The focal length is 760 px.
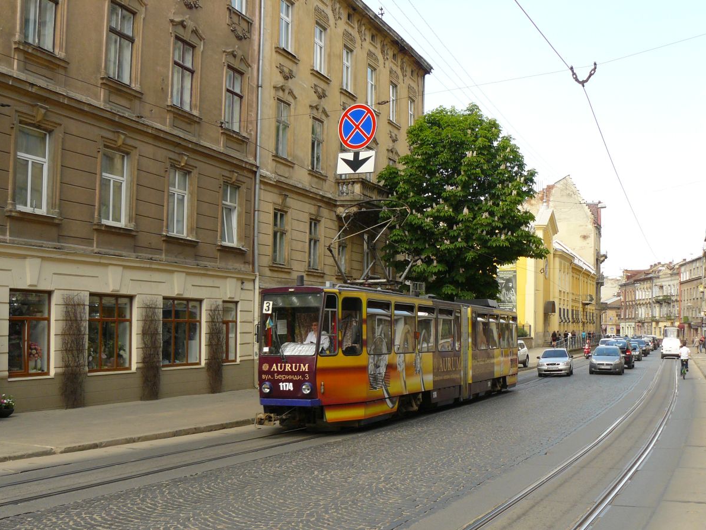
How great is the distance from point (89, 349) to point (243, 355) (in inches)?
273

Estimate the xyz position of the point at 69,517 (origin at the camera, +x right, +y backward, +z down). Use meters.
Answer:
(-2.76, -7.39, 2.46)

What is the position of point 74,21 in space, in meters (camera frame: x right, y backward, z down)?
(-6.46, -17.59, -5.66)

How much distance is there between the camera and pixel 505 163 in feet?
99.0

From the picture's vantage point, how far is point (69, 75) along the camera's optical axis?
1741cm

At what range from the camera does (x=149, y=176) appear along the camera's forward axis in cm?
2015

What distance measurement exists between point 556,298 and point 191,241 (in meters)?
57.1

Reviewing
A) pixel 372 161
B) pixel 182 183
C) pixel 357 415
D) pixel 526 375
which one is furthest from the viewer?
pixel 526 375

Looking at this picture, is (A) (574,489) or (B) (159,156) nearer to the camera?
(A) (574,489)

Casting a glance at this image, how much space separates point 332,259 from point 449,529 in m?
23.2

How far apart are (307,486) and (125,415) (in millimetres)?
8363

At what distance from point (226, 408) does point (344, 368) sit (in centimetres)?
496

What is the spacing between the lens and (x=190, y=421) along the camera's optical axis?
15.6m

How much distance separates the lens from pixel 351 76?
3192cm

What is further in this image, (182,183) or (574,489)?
(182,183)

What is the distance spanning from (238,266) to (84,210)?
7.05 meters

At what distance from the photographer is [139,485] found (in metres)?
9.07

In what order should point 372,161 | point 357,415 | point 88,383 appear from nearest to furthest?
point 357,415 → point 88,383 → point 372,161

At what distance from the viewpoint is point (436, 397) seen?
761 inches

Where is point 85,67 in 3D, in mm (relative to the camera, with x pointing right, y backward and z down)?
(-6332, -17929, -4676)

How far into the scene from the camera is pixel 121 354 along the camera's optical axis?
753 inches

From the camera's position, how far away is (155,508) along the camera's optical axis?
7.81 metres

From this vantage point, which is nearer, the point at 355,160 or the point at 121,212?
the point at 121,212
